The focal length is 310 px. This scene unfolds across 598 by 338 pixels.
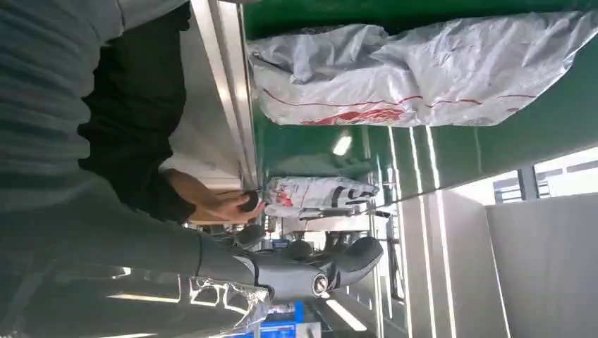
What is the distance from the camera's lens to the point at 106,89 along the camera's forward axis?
2.548ft

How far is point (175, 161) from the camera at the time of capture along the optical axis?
105.4 cm

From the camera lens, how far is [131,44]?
2.209 ft

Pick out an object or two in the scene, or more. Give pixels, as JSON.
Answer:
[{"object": "parcel", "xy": [424, 70]}]
